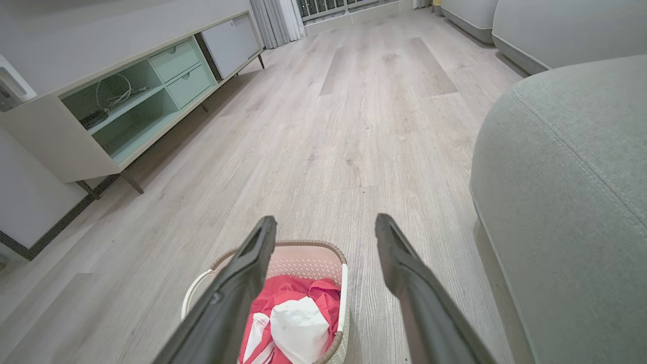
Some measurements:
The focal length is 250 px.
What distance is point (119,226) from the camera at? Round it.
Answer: 1.1 m
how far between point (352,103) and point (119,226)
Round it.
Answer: 1.2 m
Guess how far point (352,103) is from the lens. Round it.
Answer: 1.4 m
